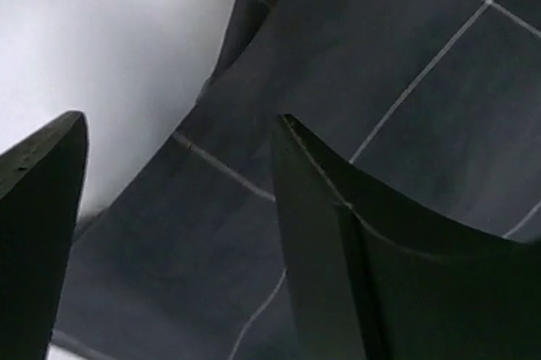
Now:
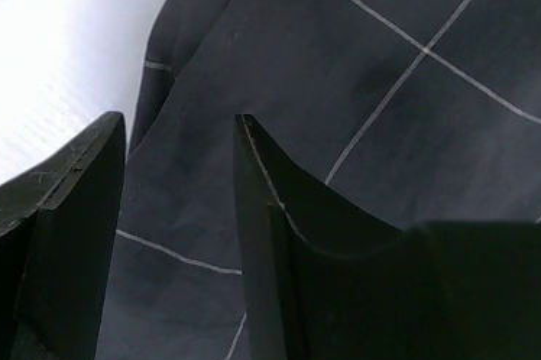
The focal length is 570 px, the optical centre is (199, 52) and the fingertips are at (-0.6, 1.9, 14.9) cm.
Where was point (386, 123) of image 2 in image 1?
[446, 69]
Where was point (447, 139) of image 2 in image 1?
[505, 86]
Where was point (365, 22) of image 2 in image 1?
out of view
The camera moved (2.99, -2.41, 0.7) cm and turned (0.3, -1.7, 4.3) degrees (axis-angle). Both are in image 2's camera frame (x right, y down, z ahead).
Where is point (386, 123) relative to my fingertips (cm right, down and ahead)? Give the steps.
Same point in image 1: (446, 69)
Lens distortion: small
With the camera's turn undone = (446, 69) rotated by (-0.3, 1.7, -4.3) degrees = (467, 53)
Parallax in x = 467 - 386 = 81 px
Pixels from centre = 467 - 199 = 268 px
Depth = (focal length * move right - pixels from centre * move ahead) / parallax = (570 * 2.99 - 268 * 0.7) / 81 = (1704.3 - 187.6) / 81 = 1516.7 / 81 = 18.7 cm
Right of the camera = (x - centre x) * depth / focal length = (386 - 199) * 18.7 / 570 = 6.1 cm
Down from the camera = (y - centre y) * depth / focal length = (123 - 52) * 18.7 / 570 = 2.3 cm
From the fingertips = (right, down, depth) - fingertips = (6.1, 2.3, 18.7) - (-0.6, 1.9, 14.9) = (6.7, 0.4, 3.8) cm
Between the fingers? no
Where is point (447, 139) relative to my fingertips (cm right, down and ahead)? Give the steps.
Same point in image 1: (505, 86)
Lens distortion: small
With the camera's turn undone = (505, 86) rotated by (-0.3, 1.7, -4.3) degrees = (529, 66)
Parallax in x = 529 - 447 = 82 px
Pixels from centre = 529 - 199 = 330 px
Depth = (focal length * move right - pixels from centre * move ahead) / parallax = (570 * 2.99 - 330 * 0.7) / 82 = (1704.3 - 231) / 82 = 1473.3 / 82 = 18.0 cm
Right of the camera = (x - centre x) * depth / focal length = (447 - 199) * 18.0 / 570 = 7.8 cm
Down from the camera = (y - centre y) * depth / focal length = (139 - 52) * 18.0 / 570 = 2.7 cm
From the fingertips = (right, down, depth) - fingertips = (7.8, 2.7, 18.0) - (-0.6, 1.9, 14.9) = (8.4, 0.8, 3.1) cm
Between the fingers? no
